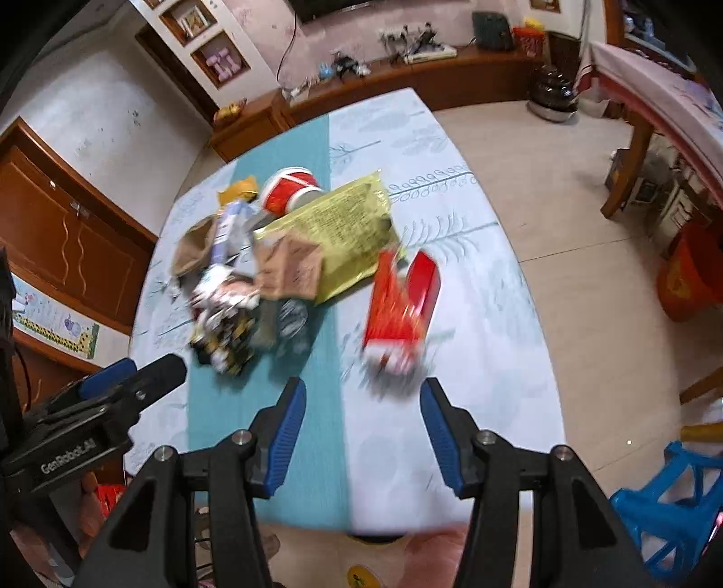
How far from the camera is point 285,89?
55.64 inches

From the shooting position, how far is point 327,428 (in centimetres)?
23.2

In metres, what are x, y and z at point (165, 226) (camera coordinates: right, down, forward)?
(-0.497, -0.213, 0.543)

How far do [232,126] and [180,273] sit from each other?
4.739 feet

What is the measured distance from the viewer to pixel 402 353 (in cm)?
19.3

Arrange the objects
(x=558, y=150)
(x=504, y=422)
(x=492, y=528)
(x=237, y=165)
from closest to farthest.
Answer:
(x=492, y=528)
(x=504, y=422)
(x=237, y=165)
(x=558, y=150)

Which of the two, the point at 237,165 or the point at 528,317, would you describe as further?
the point at 237,165

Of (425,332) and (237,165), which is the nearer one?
(425,332)

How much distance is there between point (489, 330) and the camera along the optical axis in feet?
0.71

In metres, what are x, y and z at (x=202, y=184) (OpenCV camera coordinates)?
(-0.392, -0.311, 0.543)

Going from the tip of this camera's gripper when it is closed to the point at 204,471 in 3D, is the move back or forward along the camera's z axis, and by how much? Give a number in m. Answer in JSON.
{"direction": "back", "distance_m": 0.064}

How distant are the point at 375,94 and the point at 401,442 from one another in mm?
1733

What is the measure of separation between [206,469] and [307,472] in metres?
0.18

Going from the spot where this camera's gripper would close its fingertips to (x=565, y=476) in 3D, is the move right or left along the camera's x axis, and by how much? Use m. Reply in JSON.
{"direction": "right", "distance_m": 0.061}

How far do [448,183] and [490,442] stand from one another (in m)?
0.29

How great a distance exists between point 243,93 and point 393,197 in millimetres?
1891

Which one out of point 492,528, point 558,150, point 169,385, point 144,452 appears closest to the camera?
point 492,528

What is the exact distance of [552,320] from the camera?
0.76 metres

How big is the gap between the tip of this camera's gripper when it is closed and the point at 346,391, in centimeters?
11.6

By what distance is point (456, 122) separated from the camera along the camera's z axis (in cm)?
127.9

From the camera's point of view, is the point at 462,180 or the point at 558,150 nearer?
the point at 462,180

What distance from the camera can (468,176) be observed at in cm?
28.3

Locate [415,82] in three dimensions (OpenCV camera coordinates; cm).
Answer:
(30.4, -133.1, 117.8)

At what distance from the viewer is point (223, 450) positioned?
7.0 cm

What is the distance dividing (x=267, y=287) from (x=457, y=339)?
6.64 inches

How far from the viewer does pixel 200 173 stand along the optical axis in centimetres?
229.1

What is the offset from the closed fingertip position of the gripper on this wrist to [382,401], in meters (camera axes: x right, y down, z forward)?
(0.015, 0.039, 0.096)
